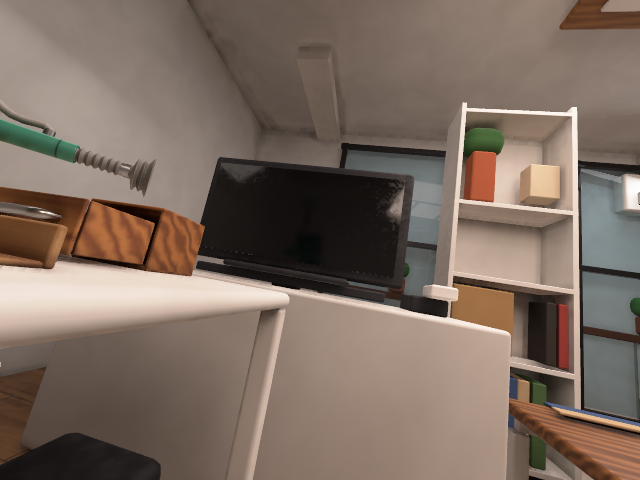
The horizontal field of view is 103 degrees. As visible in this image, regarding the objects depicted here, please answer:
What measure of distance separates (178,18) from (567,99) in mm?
3592

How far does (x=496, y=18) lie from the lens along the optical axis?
6.242 feet

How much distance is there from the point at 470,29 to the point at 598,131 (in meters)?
2.036

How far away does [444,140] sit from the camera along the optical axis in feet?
11.029

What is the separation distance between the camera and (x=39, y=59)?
132.2cm

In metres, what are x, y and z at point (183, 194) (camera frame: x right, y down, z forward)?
(-1.311, -0.437, 2.459)

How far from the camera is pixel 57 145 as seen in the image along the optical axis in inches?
9.01

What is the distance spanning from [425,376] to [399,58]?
263.9 cm

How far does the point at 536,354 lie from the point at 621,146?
314.1cm

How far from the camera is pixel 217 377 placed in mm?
873

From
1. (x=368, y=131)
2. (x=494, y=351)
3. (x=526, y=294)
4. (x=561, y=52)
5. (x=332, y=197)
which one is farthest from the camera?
(x=368, y=131)

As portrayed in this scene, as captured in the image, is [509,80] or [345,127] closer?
[509,80]

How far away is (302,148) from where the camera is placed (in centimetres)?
367.3

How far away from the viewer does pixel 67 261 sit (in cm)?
34.7

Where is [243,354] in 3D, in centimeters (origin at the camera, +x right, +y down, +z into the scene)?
(-26.2, 39.2, 87.7)

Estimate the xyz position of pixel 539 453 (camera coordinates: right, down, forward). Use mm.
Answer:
(1115, 1085, 1301)

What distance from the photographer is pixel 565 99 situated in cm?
245.8

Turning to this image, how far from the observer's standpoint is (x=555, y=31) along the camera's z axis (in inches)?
75.47

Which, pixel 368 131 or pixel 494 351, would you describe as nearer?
pixel 494 351

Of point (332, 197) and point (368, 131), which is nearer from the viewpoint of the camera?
point (332, 197)

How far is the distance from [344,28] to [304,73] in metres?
0.531

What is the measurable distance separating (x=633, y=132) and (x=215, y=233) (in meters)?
4.230

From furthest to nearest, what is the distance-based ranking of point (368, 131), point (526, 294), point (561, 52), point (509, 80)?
1. point (368, 131)
2. point (509, 80)
3. point (561, 52)
4. point (526, 294)
